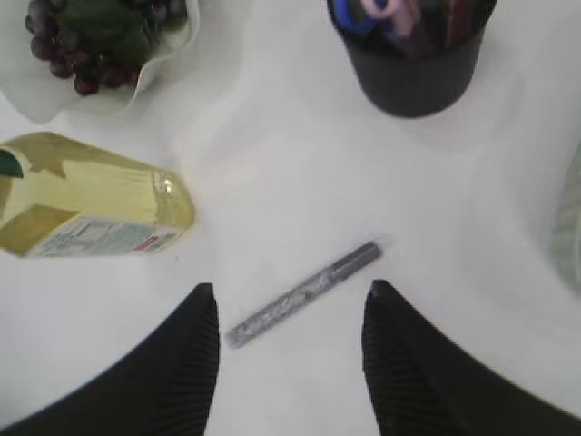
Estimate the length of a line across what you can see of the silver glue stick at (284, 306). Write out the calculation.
Real span: about 12.9 cm
Edge pixels: (227, 344), (378, 245)
Span in pixels = sqrt((378 - 227)^2 + (344 - 245)^2) = 181 px
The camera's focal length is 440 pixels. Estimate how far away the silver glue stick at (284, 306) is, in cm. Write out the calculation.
Distance = focal length * real span / span in pixels = 440 * 12.9 / 181 = 31.4 cm
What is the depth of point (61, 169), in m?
0.233
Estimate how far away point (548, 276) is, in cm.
27.6
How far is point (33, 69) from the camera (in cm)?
37.3
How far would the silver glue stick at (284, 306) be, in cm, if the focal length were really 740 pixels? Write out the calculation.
Distance = focal length * real span / span in pixels = 740 * 12.9 / 181 = 52.7 cm
